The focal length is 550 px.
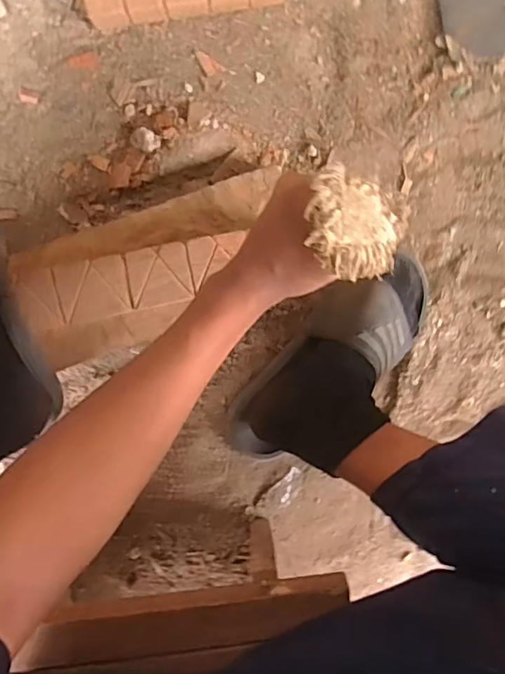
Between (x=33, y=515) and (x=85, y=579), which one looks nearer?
(x=33, y=515)

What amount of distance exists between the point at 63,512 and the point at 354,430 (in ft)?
0.954

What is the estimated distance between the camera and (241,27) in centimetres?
56.2

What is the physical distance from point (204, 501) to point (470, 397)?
31.4 cm

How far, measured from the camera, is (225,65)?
0.568 m

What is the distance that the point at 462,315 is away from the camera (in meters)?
0.594

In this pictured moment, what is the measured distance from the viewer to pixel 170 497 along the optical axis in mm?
589

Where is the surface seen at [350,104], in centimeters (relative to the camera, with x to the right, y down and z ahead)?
(10.3, -24.1, 56.9)

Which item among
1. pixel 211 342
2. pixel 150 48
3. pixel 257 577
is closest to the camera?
pixel 211 342

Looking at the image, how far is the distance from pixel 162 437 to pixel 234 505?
0.906 ft

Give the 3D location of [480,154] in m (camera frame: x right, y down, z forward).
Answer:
(0.250, -0.200, 0.586)

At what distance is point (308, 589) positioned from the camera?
46.5cm

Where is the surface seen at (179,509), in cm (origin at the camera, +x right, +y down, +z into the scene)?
(-7.6, 18.4, 58.9)

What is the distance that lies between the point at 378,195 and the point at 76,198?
0.359 m

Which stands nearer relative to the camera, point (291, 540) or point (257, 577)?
point (257, 577)

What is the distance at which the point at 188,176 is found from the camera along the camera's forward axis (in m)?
0.565

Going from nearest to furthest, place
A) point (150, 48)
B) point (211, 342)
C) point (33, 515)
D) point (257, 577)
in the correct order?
point (33, 515) < point (211, 342) < point (257, 577) < point (150, 48)

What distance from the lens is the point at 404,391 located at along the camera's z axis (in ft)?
1.945

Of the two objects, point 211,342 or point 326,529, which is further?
point 326,529

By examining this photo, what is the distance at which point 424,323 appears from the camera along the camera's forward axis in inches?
23.07

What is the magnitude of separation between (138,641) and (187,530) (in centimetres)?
15.0

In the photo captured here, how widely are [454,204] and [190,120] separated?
0.293 m

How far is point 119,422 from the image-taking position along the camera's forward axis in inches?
12.73
